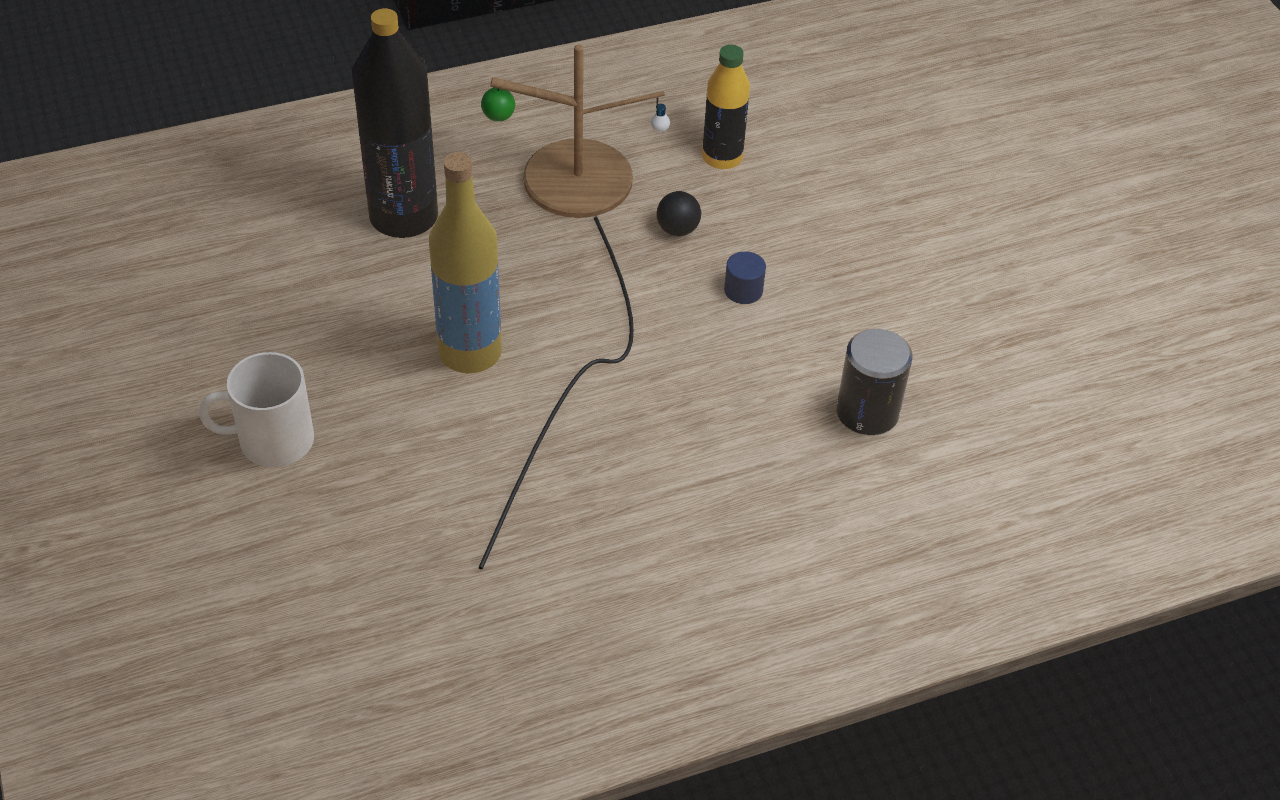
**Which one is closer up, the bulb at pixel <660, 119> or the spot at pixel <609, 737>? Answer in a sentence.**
It looks like the spot at pixel <609, 737> is nearer.

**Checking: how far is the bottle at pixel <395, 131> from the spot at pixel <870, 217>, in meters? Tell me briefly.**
Looks like 0.62 metres.

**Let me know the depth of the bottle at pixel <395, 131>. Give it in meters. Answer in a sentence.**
It's about 2.09 metres away.

